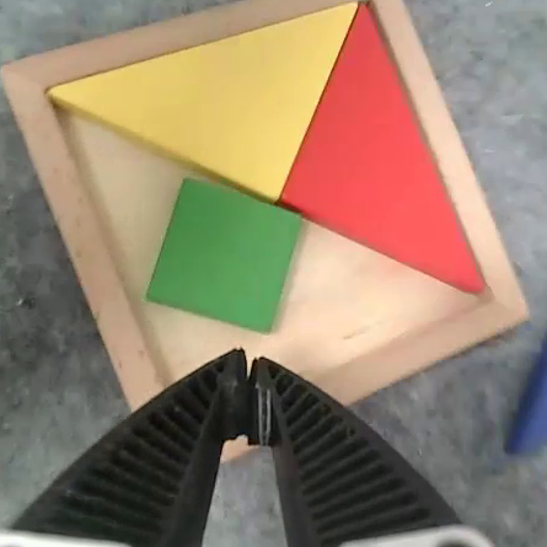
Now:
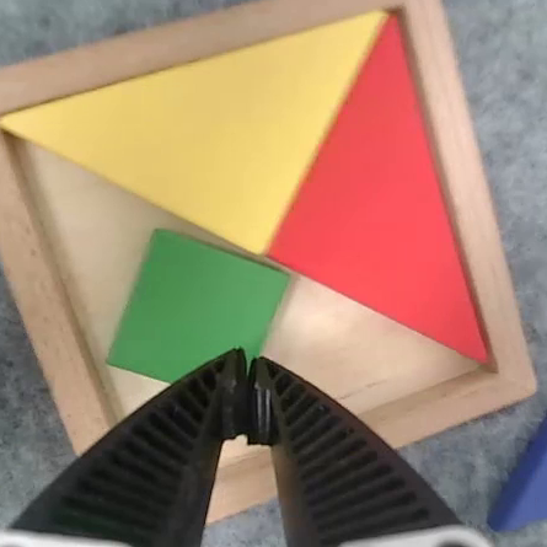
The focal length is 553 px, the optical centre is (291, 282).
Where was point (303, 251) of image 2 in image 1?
[312, 195]
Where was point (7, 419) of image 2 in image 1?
[53, 364]
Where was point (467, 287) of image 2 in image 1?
[456, 225]
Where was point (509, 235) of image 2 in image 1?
[485, 186]
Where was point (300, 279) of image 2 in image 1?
[311, 225]
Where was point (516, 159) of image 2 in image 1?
[480, 122]
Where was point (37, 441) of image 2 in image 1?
[81, 384]
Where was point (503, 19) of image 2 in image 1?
[451, 13]
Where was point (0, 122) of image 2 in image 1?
[51, 92]
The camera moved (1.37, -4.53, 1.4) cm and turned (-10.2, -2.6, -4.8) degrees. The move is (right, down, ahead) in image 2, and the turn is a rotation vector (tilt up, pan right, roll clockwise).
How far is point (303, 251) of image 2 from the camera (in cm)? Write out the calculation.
Match in image 1: (312, 195)
Lens distortion: small
Without the rotation = (312, 195) rotated by (10.2, 2.6, 4.8) degrees = (351, 93)
Shift in y = 93 - 251 = -158 px
Pixels from centre = 93 - 282 = -189 px
Depth = (focal length * move down - pixels from centre * move ahead) / shift = (553 * (-4.53) - (-189) * 1.4) / (-158) = (-2505.09 - (-264.6)) / (-158) = -2240.49 / (-158) = 14.2 cm
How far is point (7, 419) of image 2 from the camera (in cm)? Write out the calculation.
Match in image 1: (53, 364)
Lens distortion: small
Without the rotation = (53, 364) rotated by (10.2, 2.6, 4.8) degrees = (82, 246)
Shift in y = 246 - 419 = -173 px
Pixels from centre = 246 - 282 = -36 px
Depth = (focal length * move down - pixels from centre * move ahead) / shift = (553 * (-4.53) - (-36) * 1.4) / (-173) = (-2505.09 - (-50.4)) / (-173) = -2454.69 / (-173) = 14.2 cm
